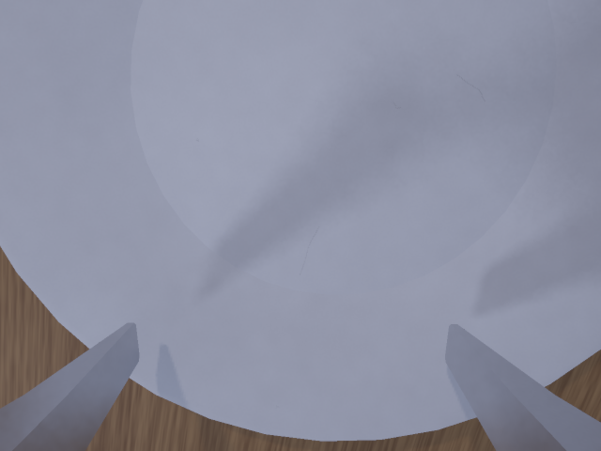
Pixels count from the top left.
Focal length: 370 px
### I'd like the distance from the camera to the plate @ (308,195). A rough figure will do. Tell me briefly.
Roughly 14 centimeters.

### What's the depth of the surface at (444,308) in this frame? A rough figure will do. Tell me briefly.
Depth: 15 centimeters.

### What's the distance from my viewpoint to the surface at (76,193)? A rough figure will do. Answer in a sentence.
That's 14 centimeters.

### Depth to the surface at (339,78), please. A rough figure will do. Answer in a sentence.
Its depth is about 13 centimeters.

### Depth reading at the surface at (208,276)? A rough figure will do. Tell me briefly.
Maybe 15 centimeters.

### How far would I have to move to get from the surface at (208,276) to the plate @ (308,195) in a straight line? A rough figure will do. Tell me briefly.
Roughly 5 centimeters.

### I want to know how far the surface at (134,212) is from the surface at (76,193). A rough figure will do. Tell me briefly.
Looks like 2 centimeters.

